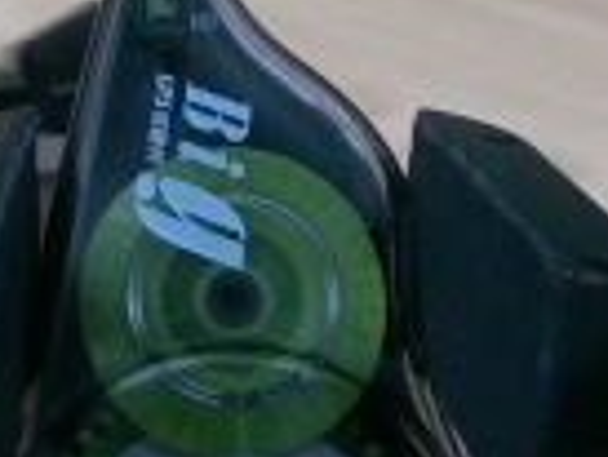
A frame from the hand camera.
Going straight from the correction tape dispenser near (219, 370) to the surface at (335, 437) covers 11 millimeters.
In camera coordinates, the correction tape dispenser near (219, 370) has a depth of 82 millimeters.
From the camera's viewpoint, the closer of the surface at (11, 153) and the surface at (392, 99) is the surface at (11, 153).
